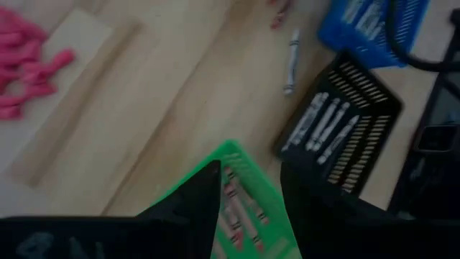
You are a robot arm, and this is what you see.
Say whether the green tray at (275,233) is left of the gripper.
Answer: No.
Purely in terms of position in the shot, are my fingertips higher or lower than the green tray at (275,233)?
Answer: Higher.
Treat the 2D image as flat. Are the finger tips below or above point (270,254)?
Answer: Above.
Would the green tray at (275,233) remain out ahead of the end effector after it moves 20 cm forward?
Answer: No.
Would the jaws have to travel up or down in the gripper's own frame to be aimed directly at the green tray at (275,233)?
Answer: Down.
